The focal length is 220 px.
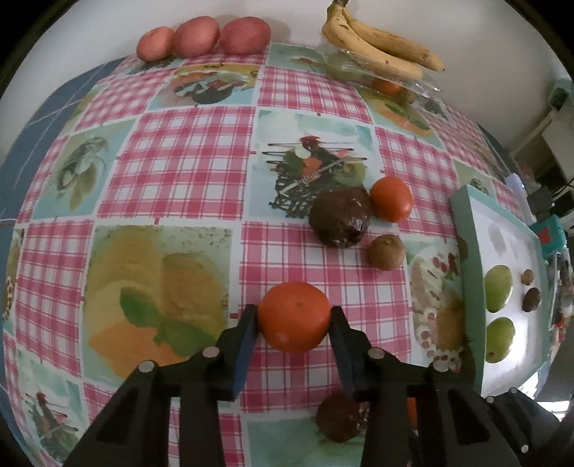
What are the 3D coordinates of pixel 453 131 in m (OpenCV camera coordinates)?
(0.291, -0.216, 0.267)

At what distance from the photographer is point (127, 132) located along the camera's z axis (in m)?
0.148

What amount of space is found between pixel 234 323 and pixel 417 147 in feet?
0.840

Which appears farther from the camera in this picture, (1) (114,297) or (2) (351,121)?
(2) (351,121)

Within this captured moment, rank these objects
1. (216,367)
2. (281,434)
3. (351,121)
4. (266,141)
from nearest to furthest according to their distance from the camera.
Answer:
1. (216,367)
2. (281,434)
3. (266,141)
4. (351,121)

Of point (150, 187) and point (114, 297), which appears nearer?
point (114, 297)

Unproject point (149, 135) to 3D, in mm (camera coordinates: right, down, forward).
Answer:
(-130, -107, 151)

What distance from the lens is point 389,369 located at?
66mm

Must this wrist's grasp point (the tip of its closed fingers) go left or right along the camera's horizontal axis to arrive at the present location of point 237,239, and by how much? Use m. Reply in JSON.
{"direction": "left", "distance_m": 0.034}

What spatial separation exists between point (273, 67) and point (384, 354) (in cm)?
32.6

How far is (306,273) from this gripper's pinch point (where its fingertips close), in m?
0.026

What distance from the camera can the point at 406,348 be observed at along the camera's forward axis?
0.136 metres

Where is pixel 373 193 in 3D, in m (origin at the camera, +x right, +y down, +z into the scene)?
(0.060, -0.043, 0.148)

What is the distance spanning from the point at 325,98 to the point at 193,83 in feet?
0.506

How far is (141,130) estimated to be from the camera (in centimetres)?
15.1

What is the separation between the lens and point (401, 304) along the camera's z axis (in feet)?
0.480

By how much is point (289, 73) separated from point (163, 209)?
236 millimetres

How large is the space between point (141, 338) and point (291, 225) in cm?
12.5

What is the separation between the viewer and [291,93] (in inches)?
7.65

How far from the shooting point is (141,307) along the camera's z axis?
4.44 inches

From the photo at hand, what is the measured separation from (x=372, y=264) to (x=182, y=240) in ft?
0.428

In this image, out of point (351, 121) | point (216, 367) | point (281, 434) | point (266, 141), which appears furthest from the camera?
point (351, 121)

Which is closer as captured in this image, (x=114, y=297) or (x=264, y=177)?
(x=114, y=297)

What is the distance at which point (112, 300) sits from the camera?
109 millimetres

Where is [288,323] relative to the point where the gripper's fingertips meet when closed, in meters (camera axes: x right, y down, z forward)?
(-0.001, -0.001, -0.029)

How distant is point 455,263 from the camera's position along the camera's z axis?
170 mm

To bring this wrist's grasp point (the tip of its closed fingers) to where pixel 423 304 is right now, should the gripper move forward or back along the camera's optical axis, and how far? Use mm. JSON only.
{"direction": "forward", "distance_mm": 20}
